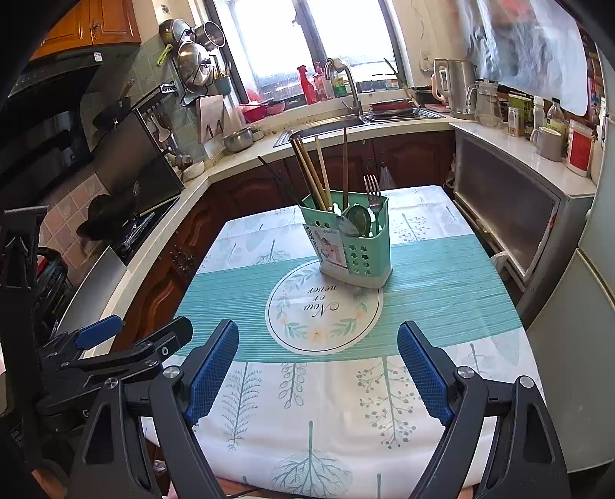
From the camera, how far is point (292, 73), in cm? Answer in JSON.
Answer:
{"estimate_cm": 126.1}
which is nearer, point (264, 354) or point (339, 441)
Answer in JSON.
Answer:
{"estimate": "point (339, 441)"}
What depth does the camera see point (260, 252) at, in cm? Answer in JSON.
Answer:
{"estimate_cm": 56.5}
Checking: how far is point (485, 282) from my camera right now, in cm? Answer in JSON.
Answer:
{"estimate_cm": 33.5}
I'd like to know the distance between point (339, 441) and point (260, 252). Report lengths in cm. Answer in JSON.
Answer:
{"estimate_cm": 44.4}
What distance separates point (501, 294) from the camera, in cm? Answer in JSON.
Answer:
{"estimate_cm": 30.6}
